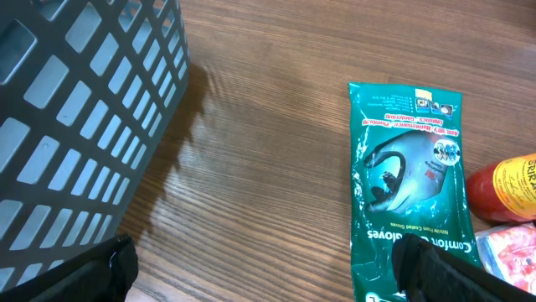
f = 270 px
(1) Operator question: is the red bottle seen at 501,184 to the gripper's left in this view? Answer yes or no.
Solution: No.
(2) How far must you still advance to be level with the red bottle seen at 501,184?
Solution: 15.1 centimeters from the fingertips.
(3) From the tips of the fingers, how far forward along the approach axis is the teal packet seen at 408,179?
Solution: Approximately 18.4 centimeters.
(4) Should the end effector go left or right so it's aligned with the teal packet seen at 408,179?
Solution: right
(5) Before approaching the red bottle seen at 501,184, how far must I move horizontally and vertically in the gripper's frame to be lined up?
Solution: Aligning the claw with the red bottle seen at 501,184 in the tool frame takes 22.7 centimeters to the right and 7.2 centimeters down.
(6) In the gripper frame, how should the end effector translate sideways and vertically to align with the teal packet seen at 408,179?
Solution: Move the gripper 15.4 centimeters to the right and 8.7 centimeters down.
